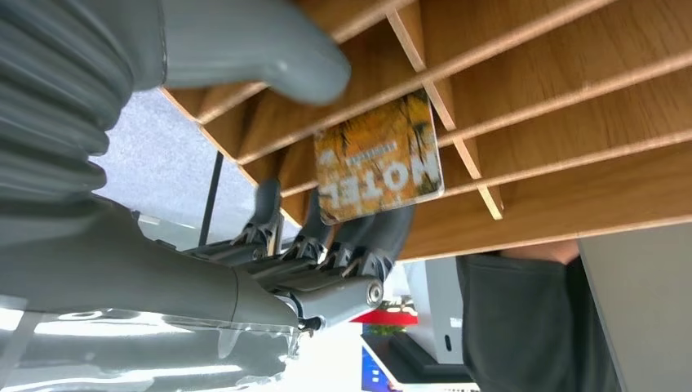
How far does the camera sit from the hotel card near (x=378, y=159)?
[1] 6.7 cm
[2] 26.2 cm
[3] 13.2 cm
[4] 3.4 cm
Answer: 3
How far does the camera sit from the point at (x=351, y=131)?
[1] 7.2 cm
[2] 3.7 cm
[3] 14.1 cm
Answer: 3
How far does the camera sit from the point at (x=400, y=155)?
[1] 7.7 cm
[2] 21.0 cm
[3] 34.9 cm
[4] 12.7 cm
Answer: 4
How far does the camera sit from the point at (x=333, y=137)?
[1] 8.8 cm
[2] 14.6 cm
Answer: 2
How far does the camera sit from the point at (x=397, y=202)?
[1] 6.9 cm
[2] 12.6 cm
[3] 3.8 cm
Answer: 2
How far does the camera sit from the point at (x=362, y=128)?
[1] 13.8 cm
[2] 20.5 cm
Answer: 1
